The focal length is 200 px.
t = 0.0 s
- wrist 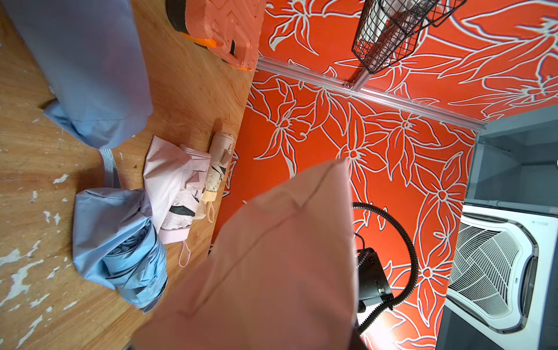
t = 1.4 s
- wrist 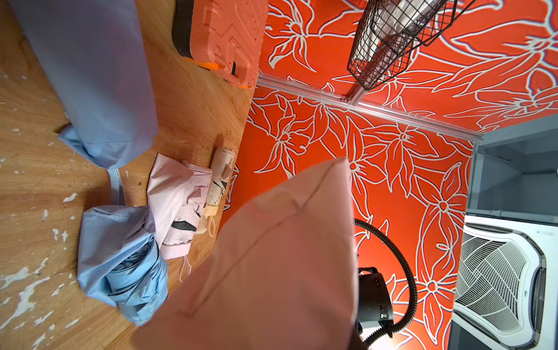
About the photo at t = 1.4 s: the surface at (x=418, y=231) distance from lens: 76.9 centimetres
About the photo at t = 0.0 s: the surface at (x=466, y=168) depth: 78.9 centimetres
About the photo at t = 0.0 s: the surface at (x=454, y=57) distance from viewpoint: 53.1 centimetres
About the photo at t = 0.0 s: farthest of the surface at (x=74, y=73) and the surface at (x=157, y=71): the surface at (x=157, y=71)
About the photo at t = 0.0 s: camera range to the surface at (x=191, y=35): 26.1 centimetres
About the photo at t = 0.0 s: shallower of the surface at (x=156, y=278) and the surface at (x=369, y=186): the surface at (x=156, y=278)
